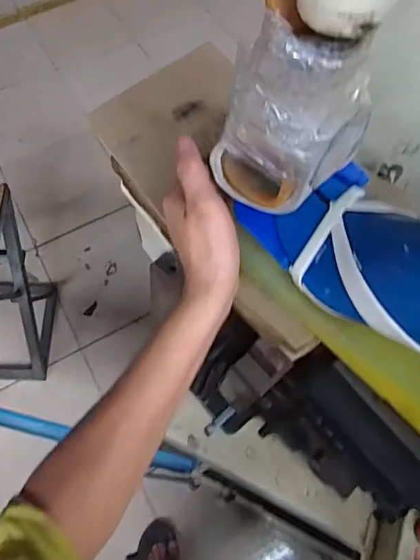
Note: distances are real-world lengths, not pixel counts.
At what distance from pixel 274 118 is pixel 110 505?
311 mm

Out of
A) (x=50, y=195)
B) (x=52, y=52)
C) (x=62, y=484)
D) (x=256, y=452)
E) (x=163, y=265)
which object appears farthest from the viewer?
(x=52, y=52)

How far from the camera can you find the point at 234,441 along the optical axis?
81.0 centimetres

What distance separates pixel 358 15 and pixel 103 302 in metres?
1.409

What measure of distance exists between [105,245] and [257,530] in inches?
36.50

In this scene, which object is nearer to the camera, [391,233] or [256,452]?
[391,233]

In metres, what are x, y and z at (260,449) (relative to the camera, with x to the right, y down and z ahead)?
(0.070, 0.247, 0.812)

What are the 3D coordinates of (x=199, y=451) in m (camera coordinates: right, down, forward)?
(-0.023, 0.254, 0.806)

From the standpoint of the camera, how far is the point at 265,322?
45.0cm

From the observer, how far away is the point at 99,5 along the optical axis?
1.967 m

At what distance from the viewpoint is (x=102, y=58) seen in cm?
195.0

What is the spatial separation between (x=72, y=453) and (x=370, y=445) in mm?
245

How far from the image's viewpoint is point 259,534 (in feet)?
4.764

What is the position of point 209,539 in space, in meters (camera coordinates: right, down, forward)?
(-0.014, 0.646, 1.385)

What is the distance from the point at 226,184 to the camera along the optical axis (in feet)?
1.381

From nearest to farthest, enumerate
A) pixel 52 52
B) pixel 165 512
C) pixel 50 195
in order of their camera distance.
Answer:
pixel 165 512 < pixel 50 195 < pixel 52 52

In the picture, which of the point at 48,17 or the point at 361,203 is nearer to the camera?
the point at 361,203

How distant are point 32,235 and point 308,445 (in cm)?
123.1

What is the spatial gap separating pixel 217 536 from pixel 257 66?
1345mm

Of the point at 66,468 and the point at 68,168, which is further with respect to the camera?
the point at 68,168

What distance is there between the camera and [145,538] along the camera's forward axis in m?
1.350

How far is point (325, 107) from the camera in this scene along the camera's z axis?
1.049ft

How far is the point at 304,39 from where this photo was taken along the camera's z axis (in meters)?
0.287
